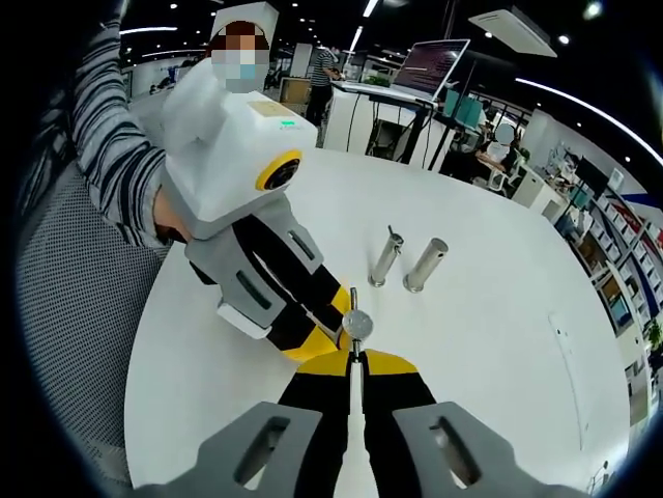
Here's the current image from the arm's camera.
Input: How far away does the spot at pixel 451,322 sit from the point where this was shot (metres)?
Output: 0.213 meters.
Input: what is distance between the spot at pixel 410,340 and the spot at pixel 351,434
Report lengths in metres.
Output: 0.103 meters.
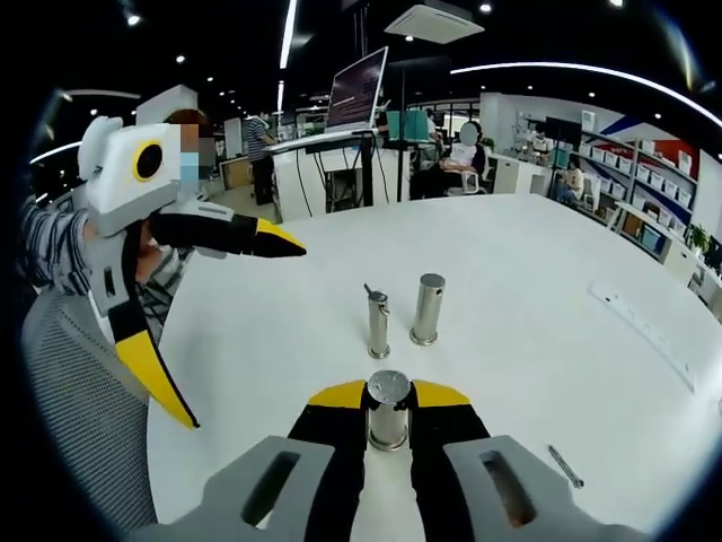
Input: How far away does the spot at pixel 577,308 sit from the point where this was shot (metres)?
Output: 0.229 meters.
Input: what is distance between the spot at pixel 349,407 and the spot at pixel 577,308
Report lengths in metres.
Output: 0.314 meters.
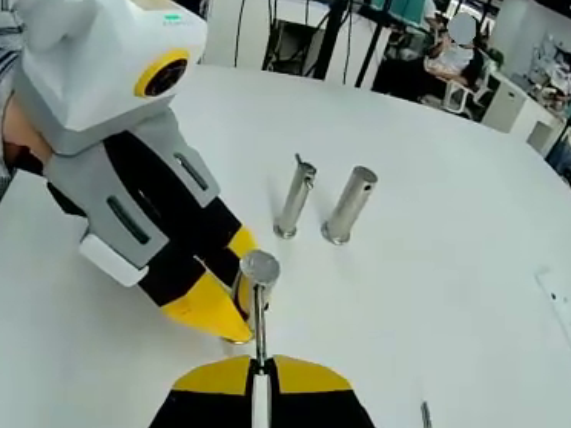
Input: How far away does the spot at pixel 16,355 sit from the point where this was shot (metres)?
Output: 0.125 meters.
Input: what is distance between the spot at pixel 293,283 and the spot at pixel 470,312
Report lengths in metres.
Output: 0.167 meters.
